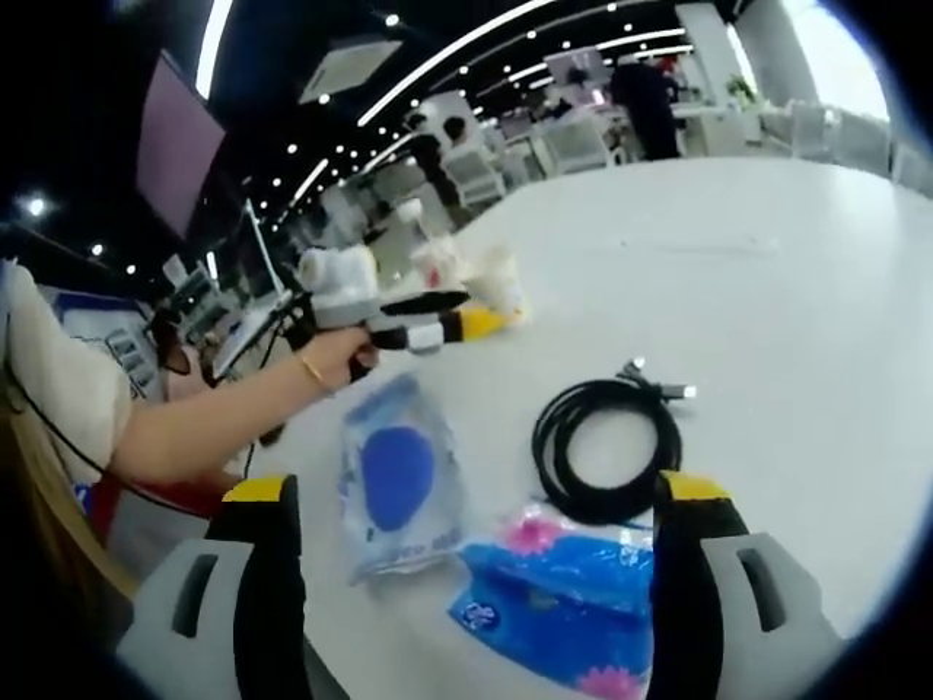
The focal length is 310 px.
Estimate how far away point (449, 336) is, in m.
0.260
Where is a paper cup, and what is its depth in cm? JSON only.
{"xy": [493, 285], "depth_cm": 32.6}
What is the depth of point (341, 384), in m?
0.275
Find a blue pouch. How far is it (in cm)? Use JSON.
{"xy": [556, 598], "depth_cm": 11.1}
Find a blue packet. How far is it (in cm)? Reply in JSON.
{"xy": [400, 487], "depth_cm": 23.9}
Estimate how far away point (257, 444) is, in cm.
44.2
